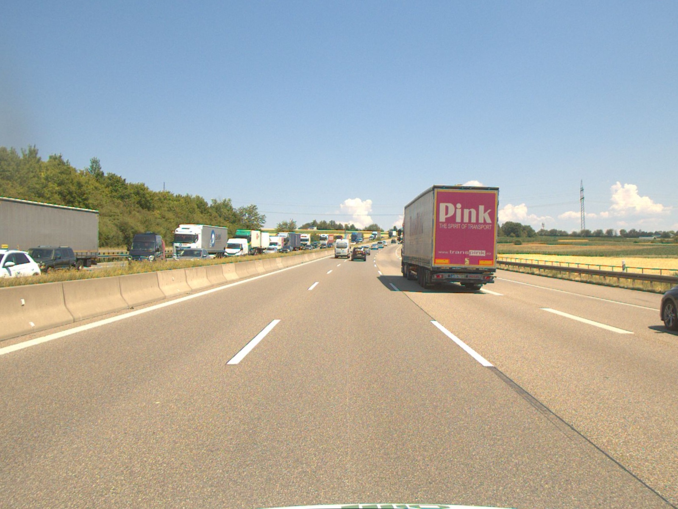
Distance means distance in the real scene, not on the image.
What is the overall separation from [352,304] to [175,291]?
6.26 m

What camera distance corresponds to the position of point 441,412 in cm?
666

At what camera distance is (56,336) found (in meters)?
12.2

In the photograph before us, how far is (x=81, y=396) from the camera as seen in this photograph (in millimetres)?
7410

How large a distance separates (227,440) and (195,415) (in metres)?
0.88

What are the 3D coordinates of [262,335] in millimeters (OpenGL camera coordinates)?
(-1409, -1420, -12709)

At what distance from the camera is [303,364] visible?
9546 millimetres

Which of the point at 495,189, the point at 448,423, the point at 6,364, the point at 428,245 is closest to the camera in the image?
the point at 448,423

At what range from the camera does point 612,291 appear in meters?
28.7

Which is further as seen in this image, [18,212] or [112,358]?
[18,212]

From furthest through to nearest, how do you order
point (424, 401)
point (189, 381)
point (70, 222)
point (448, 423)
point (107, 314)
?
point (70, 222), point (107, 314), point (189, 381), point (424, 401), point (448, 423)

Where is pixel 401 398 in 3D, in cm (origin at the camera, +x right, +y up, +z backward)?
(67, -146, -727)

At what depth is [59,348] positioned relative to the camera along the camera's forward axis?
10.8m

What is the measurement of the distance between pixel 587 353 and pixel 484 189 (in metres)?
15.3

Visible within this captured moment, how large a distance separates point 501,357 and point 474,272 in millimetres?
17901

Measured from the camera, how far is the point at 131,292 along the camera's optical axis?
61.5ft

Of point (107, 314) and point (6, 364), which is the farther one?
point (107, 314)

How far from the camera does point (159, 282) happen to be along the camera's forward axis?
21.4 m

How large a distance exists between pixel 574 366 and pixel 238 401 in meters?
5.02

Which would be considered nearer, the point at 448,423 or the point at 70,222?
the point at 448,423

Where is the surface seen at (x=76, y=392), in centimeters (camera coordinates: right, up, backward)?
(-282, -142, -746)

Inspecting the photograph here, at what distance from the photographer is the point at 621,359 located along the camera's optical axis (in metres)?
10.2

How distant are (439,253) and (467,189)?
2.47 m
